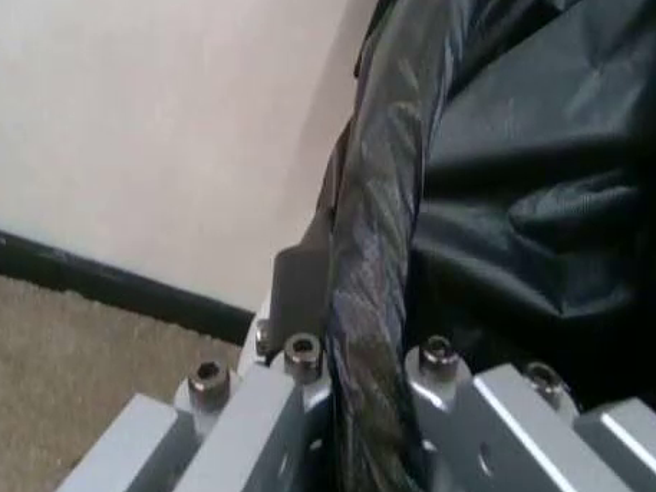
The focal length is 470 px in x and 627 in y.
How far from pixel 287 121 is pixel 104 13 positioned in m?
0.171

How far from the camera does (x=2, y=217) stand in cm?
47.8

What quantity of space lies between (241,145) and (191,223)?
3.99 inches

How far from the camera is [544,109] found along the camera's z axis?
0.148 m

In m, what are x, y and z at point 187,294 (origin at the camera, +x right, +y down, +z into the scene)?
(-0.175, 0.045, 0.570)

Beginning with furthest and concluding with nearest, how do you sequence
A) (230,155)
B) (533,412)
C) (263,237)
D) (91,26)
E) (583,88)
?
1. (263,237)
2. (230,155)
3. (91,26)
4. (583,88)
5. (533,412)

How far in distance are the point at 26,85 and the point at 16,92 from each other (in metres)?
0.012

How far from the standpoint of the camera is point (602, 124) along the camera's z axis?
0.505ft

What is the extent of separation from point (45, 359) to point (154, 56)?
29.3cm

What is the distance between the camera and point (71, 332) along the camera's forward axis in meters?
0.526

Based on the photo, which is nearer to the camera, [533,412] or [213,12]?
[533,412]

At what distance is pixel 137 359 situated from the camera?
1.805 feet

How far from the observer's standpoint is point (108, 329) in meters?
0.549

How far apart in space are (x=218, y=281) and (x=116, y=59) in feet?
0.776

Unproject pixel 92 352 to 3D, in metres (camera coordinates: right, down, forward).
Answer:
(-0.275, 0.093, 0.528)

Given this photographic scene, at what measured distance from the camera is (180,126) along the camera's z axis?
433 millimetres

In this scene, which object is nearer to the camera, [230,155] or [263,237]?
[230,155]

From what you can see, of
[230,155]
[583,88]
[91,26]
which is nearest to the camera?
[583,88]

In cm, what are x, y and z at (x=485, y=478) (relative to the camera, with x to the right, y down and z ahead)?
(2.6, 2.8, 7.8)

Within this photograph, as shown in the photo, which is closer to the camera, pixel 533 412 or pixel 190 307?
pixel 533 412

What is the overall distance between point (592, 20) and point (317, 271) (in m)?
0.105

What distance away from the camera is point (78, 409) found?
49.3 centimetres

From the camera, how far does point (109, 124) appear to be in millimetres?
426
